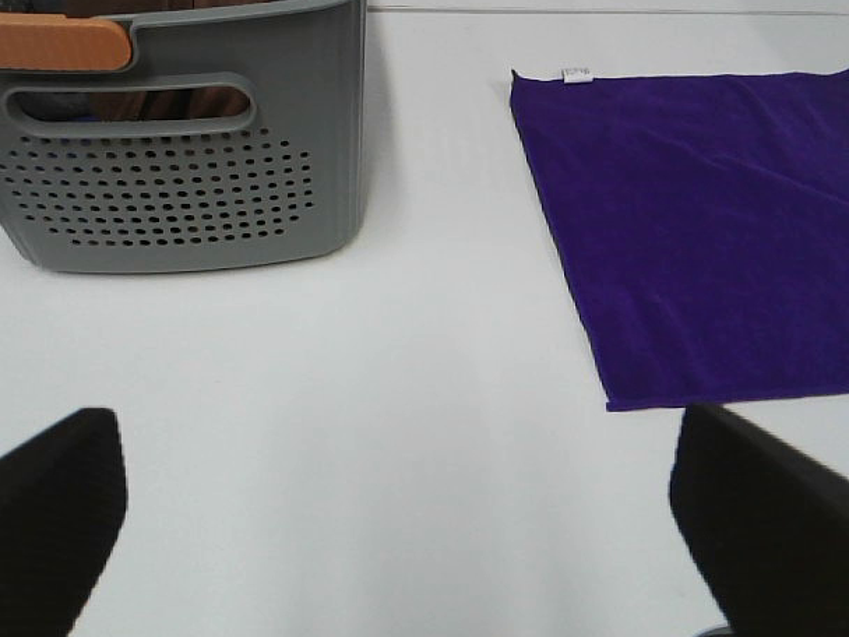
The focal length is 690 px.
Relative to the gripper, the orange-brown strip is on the left.
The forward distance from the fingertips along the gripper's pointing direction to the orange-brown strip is 22 cm.
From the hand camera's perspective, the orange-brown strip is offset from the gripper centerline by 6 cm up.
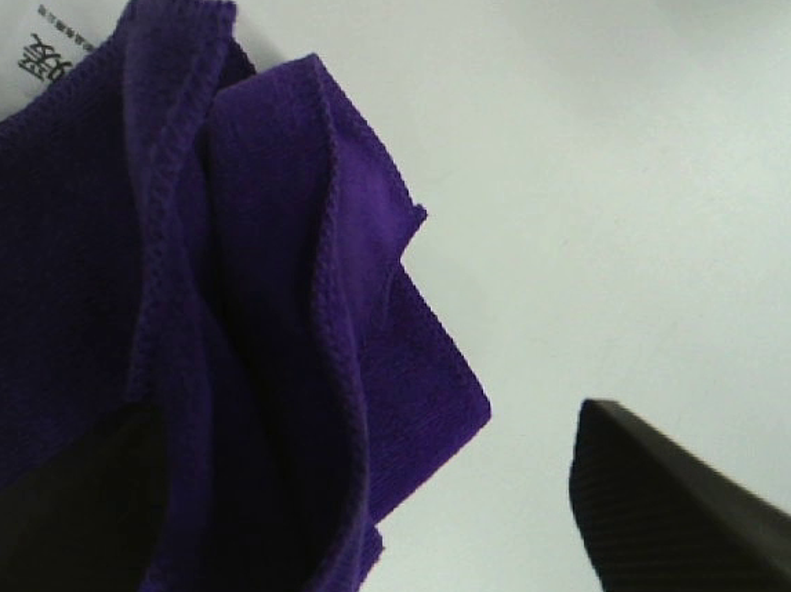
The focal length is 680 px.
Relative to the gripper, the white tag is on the left.
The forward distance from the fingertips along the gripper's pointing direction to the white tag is 8 cm.
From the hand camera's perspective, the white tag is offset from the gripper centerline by 6 cm up.
